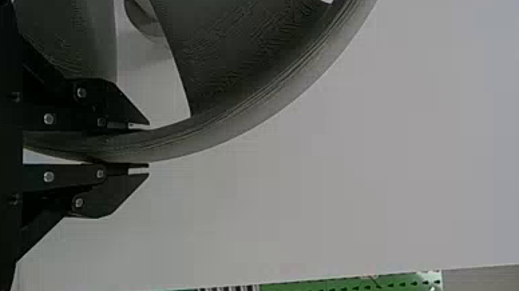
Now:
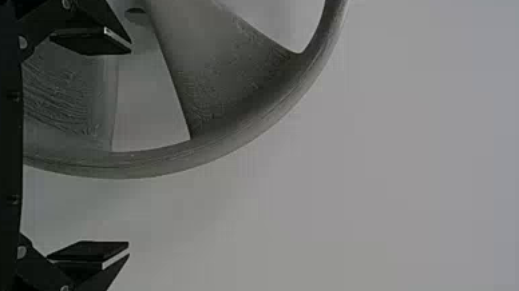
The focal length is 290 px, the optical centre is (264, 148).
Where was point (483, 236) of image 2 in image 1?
[421, 202]
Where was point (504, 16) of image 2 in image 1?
[437, 32]
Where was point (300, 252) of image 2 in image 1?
[283, 218]
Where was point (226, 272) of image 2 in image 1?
[225, 236]
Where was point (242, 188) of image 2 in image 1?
[236, 170]
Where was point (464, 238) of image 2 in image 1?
[407, 203]
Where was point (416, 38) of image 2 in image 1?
[371, 49]
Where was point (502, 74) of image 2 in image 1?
[435, 77]
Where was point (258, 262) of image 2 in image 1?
[250, 227]
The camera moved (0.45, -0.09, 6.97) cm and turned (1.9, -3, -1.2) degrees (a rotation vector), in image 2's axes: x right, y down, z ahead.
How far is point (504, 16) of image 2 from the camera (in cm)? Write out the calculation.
Match in image 1: (437, 32)
Lens distortion: small
Corrected for the turn = (437, 32) rotated by (-1.9, 3, 1.2) degrees = (458, 43)
Disparity in x = 458 - 504 = -46 px
Pixels from centre = 458 - 264 = 194 px
Depth = (focal length * move right - pixels from centre * move ahead) / disparity = (290 * 0.45 - 194 * 6.97) / (-46) = (130.5 - 1352.18) / (-46) = -1221.68 / (-46) = 26.6 cm
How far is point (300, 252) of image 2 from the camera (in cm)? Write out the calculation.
Match in image 1: (283, 218)
Lens distortion: small
Corrected for the turn = (283, 218) rotated by (-1.9, 3, 1.2) degrees = (297, 229)
Disparity in y = 229 - 252 = -23 px
Pixels from centre = 229 - 148 = 81 px
Depth = (focal length * move down - pixels from centre * move ahead) / disparity = (290 * (-0.09) - 81 * 6.97) / (-23) = (-26.1 - 564.57) / (-23) = -590.67 / (-23) = 25.7 cm
